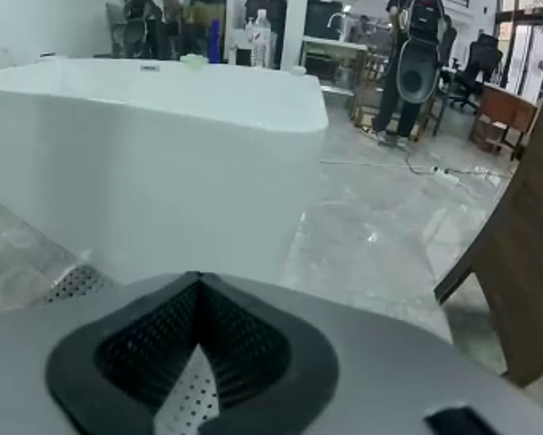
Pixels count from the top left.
Q1. Depth comparison between the spot at pixel (367, 105) and the mat at (72, 281): which is farther? Answer in JSON.
A1. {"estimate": "spot at pixel (367, 105)"}

Q2. I need to know if the tub at (158, 158) is closer than 0.2 metres to the camera. Answer in JSON.
A2. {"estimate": false}

Q3. Check whether the distance from the camera to the spot at pixel (187, 160) exceeds 0.6 metres. Answer in JSON.
A3. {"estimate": false}

Q4. Determine whether the spot at pixel (96, 23) is positioned at a distance of less than 6 metres from the camera. Answer in JSON.
A4. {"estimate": true}

